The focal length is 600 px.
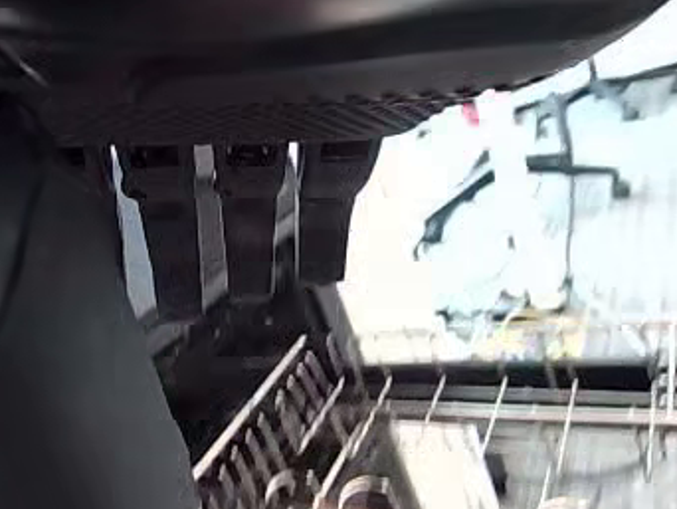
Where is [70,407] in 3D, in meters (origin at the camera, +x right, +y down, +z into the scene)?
(-0.028, 0.016, 0.060)

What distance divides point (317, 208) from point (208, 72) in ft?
0.32

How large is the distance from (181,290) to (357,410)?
0.44 metres

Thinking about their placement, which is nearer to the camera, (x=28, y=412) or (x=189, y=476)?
(x=28, y=412)

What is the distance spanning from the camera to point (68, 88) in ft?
0.19

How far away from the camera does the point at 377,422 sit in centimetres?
58.8

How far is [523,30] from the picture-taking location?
66 millimetres

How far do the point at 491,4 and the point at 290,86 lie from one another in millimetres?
22

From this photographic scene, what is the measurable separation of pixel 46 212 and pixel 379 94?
42 mm

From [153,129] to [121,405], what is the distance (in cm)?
3.5

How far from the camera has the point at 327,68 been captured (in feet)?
0.21

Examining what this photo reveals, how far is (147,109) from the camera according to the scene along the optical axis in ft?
0.23

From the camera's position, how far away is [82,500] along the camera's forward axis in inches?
2.46

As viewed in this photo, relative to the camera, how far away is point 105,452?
6.6 centimetres

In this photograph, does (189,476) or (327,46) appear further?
(189,476)

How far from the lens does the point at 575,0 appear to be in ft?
0.21

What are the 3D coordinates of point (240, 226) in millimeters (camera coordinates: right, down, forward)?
(-26, -7, 157)

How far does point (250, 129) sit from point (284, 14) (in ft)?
0.09

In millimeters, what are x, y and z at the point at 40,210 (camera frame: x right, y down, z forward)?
(-30, -4, 57)

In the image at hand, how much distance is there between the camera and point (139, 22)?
0.05 meters
